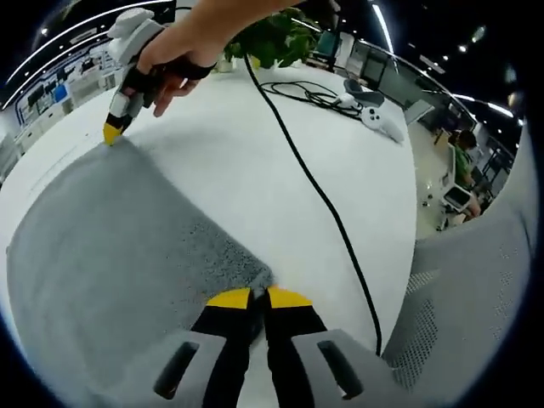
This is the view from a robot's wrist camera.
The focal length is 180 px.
Q: From where this photo was taken, how far away is the white round table at (254, 171)?
A: 20.7 cm
Q: Which one's further back, pixel (151, 227) or pixel (385, 78)?
A: pixel (385, 78)
Q: What distance is pixel (235, 262) from the camera at?
A: 13.0 cm
Q: For pixel (148, 193) and pixel (263, 74), whose distance to the camera is larger?
A: pixel (263, 74)
